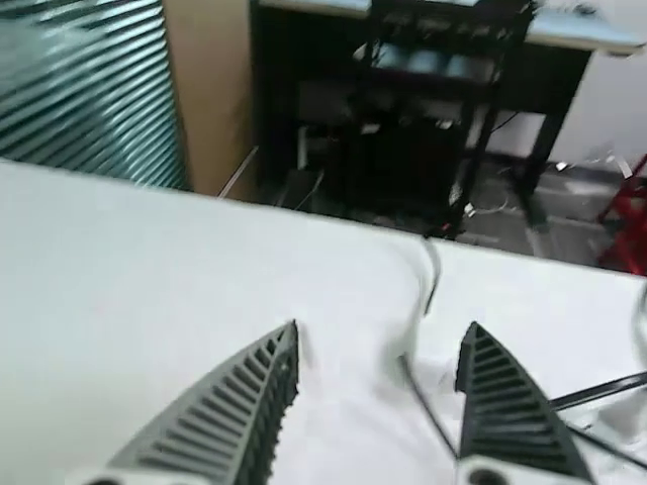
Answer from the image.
From where this photo was taken, how far away is pixel [513, 371]? A rough figure will do. ~105 millimetres
From where this photo was taken, how far away is pixel [545, 443]? A rough figure will do. ~85 millimetres
From where this photo was taken, how far away is pixel [175, 179]? A rough figure will do. ~1050 millimetres
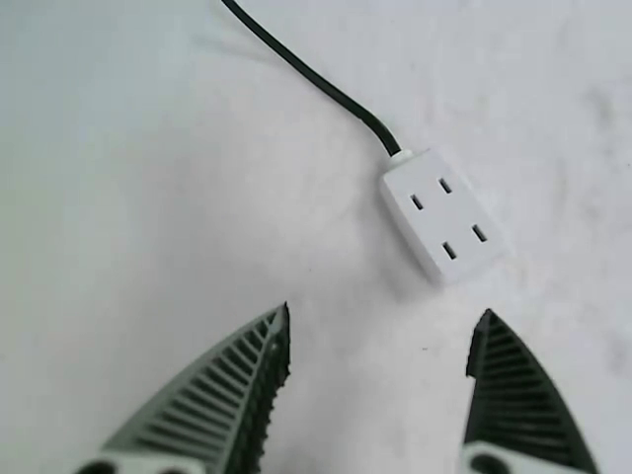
From where this photo was taken, how far away is pixel [195, 235]? A rough figure will do. ~206 millimetres
From where this photo was taken, how far away is pixel [559, 121]? A rough figure will do. ~186 millimetres
From where this photo was taken, how far away is pixel [457, 288]? A rough figure will do. ~172 millimetres
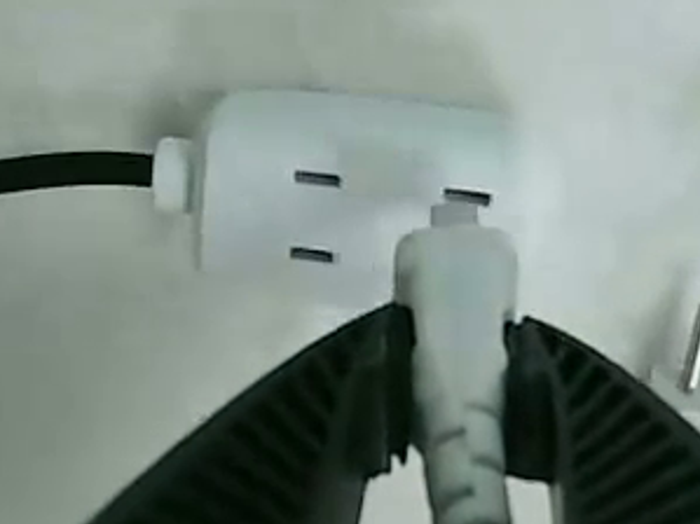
From where this photo was taken, how far away is the white plug at [453, 316]? A rough figure will do. ~130 millimetres
From where this photo was taken, how far away is the white outlet block at [335, 183]? A rough figure will do. ~173 millimetres
From where this photo was taken, how far away is pixel [251, 71]? A rough figure will do. ~172 millimetres
